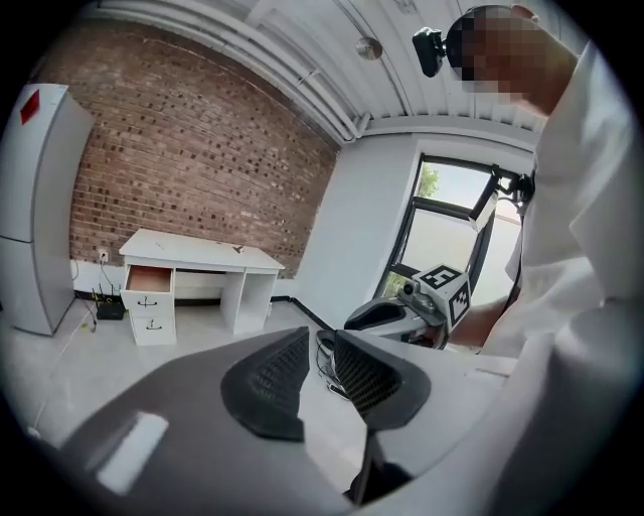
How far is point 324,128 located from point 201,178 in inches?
68.50

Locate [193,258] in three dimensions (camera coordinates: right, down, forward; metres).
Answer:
(-0.858, 0.023, 0.834)

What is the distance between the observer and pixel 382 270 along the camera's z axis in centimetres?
171.6

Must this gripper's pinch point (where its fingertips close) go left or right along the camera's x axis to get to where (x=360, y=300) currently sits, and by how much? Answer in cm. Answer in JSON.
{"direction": "right", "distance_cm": 44.5}

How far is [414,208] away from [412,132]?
3.238ft

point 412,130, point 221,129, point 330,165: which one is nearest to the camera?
point 221,129

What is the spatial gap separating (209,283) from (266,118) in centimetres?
183.9

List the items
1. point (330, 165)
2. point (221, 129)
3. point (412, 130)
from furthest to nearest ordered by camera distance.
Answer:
point (330, 165), point (412, 130), point (221, 129)

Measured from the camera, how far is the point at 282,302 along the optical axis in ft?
7.181

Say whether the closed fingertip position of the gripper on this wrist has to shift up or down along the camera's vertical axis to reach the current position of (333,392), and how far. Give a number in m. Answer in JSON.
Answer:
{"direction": "down", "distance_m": 1.090}

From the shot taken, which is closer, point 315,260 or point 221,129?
point 221,129

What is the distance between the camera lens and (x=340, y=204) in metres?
2.001

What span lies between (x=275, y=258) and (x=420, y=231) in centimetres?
186.0

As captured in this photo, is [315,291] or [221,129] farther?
[315,291]

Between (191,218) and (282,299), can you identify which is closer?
(191,218)

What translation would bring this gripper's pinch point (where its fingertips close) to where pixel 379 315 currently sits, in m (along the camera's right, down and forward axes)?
(0.079, 0.038, 0.099)

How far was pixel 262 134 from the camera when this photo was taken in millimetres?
1299

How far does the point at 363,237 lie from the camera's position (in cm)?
175.7

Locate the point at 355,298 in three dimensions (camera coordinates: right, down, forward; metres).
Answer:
(0.401, 0.521, 1.732)

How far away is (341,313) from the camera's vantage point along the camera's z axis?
1819 millimetres

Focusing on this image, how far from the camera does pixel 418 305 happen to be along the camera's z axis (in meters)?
0.193

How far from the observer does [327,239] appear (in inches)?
81.54

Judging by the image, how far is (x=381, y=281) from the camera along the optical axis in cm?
175.2

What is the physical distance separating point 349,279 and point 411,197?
1264 millimetres

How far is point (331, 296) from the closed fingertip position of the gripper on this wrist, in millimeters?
1890

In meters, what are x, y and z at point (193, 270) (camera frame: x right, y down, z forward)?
(-1.224, 0.149, 1.186)

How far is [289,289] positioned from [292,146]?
6.519 ft
